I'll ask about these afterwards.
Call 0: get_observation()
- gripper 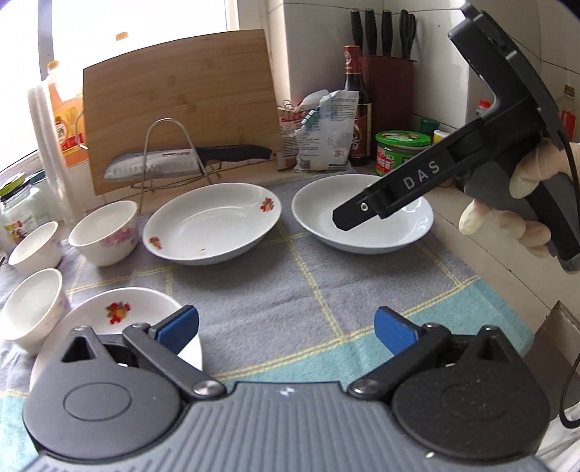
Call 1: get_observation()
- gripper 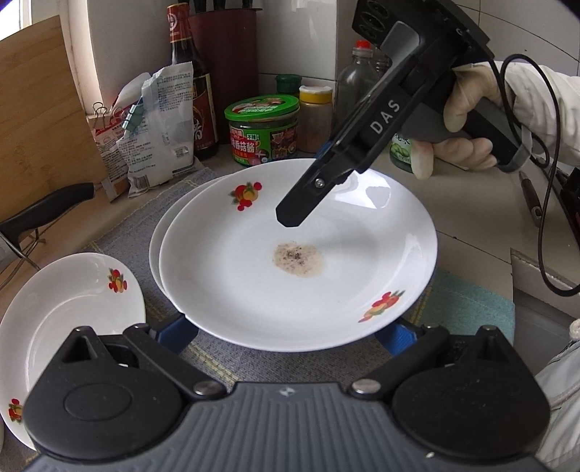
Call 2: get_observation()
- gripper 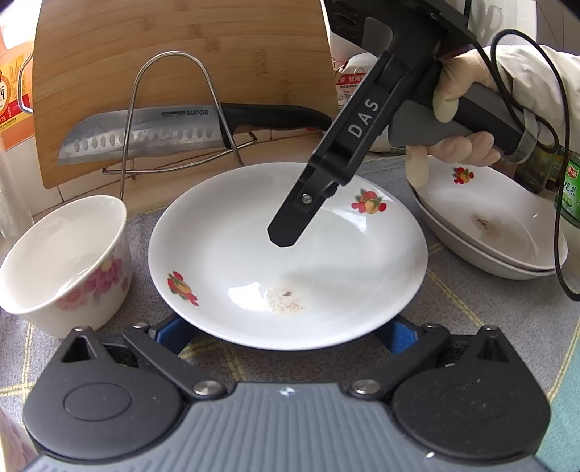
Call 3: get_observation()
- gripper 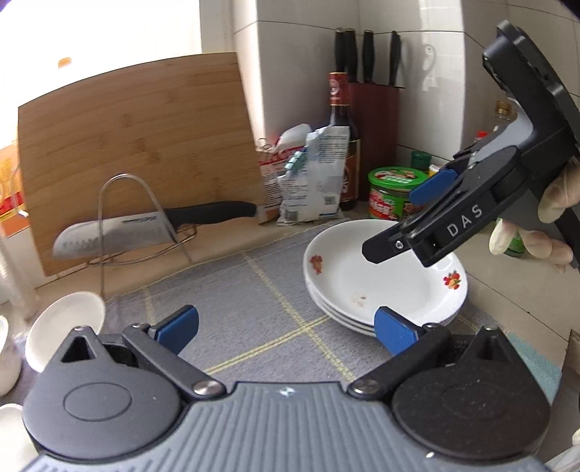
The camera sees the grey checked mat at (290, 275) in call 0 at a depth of 28.2 cm.
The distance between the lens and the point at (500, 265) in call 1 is 22.5 cm.
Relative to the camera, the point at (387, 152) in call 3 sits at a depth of 47.5 cm.
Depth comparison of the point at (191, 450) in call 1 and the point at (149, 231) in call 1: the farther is the point at (149, 231) in call 1.
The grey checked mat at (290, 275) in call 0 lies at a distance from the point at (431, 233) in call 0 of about 19.5 cm.
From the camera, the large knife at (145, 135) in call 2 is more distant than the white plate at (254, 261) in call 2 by 3.9 cm.
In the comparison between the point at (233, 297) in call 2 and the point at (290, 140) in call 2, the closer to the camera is the point at (233, 297) in call 2.
